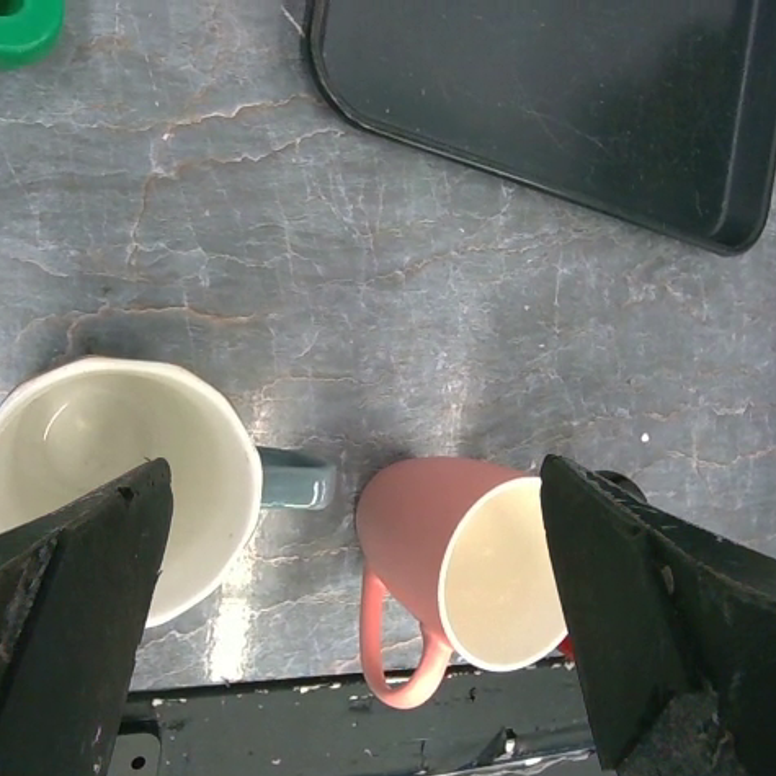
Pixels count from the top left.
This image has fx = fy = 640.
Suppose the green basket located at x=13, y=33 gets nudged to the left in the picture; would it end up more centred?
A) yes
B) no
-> B) no
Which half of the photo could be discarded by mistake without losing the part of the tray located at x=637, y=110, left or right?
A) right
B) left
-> B) left
